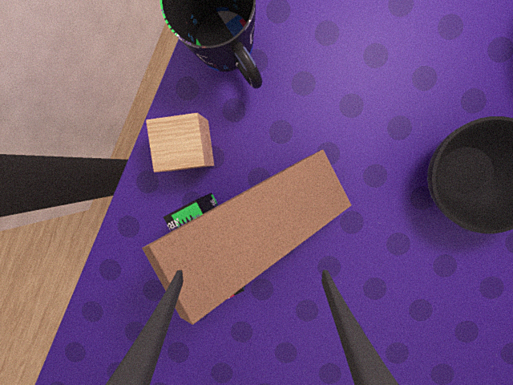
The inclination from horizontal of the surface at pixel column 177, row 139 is 0 deg.
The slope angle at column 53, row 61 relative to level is 90 deg.
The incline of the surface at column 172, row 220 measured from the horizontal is 0 deg.
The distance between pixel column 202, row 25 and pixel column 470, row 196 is 318 millimeters.
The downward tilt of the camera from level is 84 deg.
